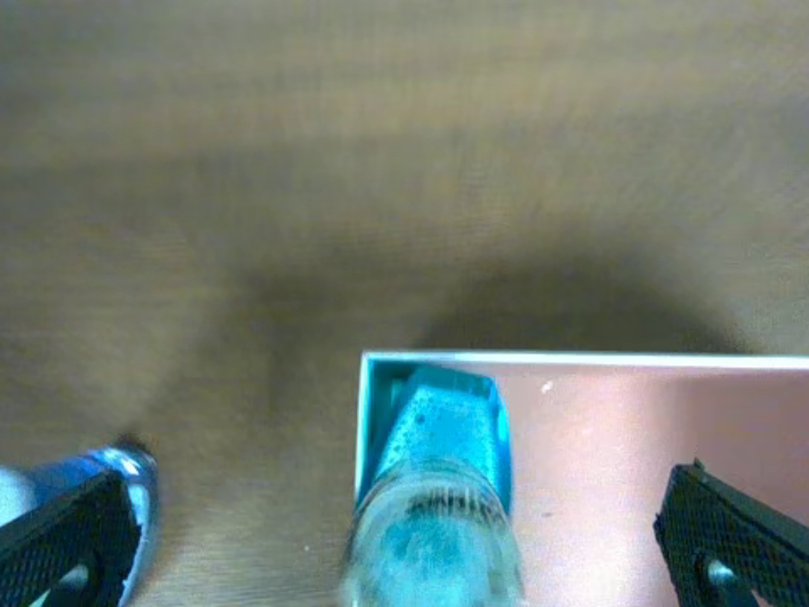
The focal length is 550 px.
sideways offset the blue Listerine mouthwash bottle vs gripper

right by 0.6cm

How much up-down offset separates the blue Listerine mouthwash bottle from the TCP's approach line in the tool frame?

down by 0.4cm

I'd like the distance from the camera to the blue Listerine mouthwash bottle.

approximately 8.9cm

